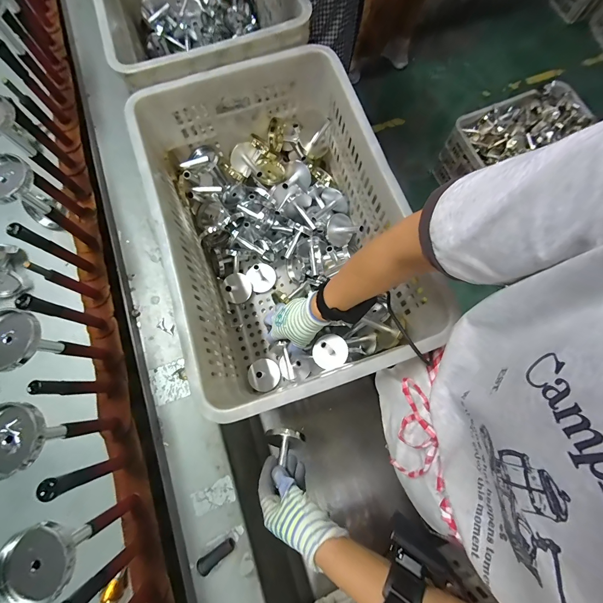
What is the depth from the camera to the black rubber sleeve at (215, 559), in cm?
43.2
